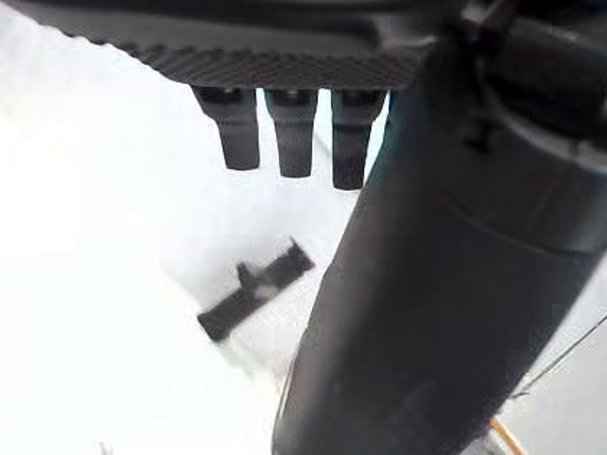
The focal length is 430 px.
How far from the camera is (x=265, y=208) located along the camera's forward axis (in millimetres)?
664

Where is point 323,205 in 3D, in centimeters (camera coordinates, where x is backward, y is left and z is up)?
(-66.1, -3.2, 3.4)

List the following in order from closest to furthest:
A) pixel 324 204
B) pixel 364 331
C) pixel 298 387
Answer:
pixel 364 331, pixel 298 387, pixel 324 204

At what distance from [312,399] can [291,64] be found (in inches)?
2.33

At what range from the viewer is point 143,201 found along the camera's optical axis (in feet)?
2.212

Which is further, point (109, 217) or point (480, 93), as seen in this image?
point (109, 217)

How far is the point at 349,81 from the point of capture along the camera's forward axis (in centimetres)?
7.4

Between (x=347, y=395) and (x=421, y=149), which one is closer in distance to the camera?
(x=421, y=149)

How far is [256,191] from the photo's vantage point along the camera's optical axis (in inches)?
25.98

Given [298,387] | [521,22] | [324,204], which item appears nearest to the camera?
[521,22]

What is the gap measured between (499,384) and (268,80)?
6.2cm

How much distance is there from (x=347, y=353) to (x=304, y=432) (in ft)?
0.095

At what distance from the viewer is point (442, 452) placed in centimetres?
7.3

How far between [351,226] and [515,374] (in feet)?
0.104

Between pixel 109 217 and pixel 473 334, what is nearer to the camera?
pixel 473 334

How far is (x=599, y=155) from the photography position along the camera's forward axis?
41 millimetres

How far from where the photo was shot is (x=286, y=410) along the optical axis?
9.6 cm

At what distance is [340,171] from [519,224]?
0.391ft

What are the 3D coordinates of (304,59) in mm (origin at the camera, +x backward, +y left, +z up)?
(-66, 0, 26)

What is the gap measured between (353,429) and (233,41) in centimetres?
6.6

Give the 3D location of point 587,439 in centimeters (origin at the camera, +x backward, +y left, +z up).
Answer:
(-64.2, -44.8, -33.5)

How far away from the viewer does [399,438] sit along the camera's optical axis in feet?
0.239

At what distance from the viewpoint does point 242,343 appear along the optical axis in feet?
2.237
